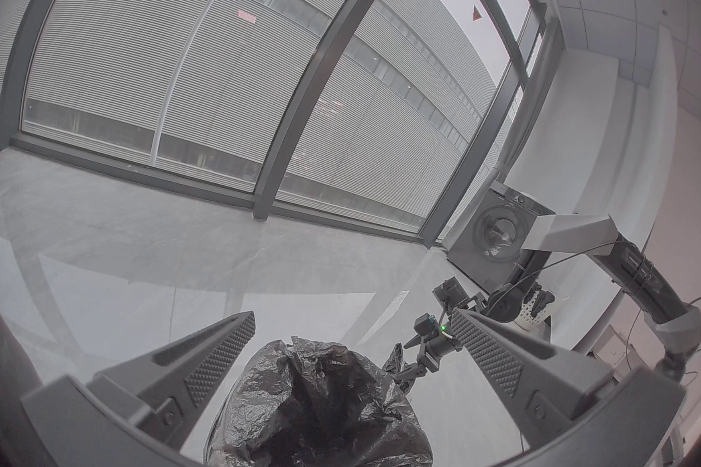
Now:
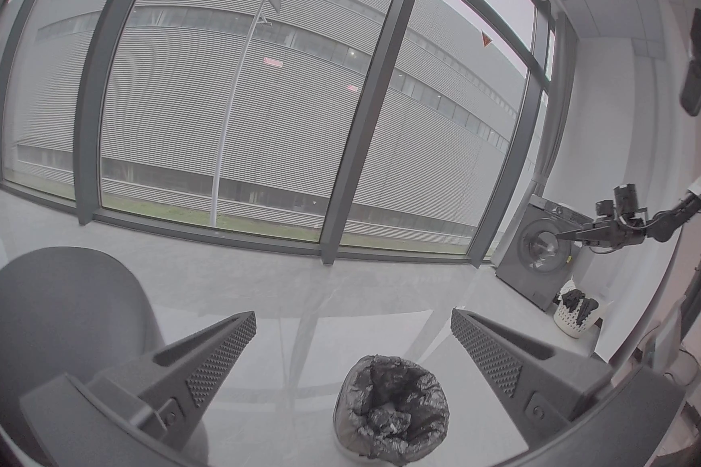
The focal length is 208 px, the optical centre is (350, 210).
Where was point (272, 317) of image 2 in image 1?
[170, 271]
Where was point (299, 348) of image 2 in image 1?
[197, 319]
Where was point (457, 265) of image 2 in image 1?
[408, 243]
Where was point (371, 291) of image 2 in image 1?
[308, 256]
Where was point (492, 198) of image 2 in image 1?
[452, 178]
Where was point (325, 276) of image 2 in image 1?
[254, 232]
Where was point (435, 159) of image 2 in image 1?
[400, 119]
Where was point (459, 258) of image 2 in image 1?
[411, 235]
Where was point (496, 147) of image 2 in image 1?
[464, 125]
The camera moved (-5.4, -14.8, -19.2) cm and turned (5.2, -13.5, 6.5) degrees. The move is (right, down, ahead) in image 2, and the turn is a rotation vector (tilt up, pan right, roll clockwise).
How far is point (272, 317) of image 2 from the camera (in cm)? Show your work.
Same point in image 1: (170, 271)
Lens distortion: too large to triangulate
Estimated depth ≈ 71.1 cm
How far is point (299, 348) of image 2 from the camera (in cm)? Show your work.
Same point in image 1: (197, 319)
Lens distortion: too large to triangulate
Estimated depth ≈ 62.2 cm
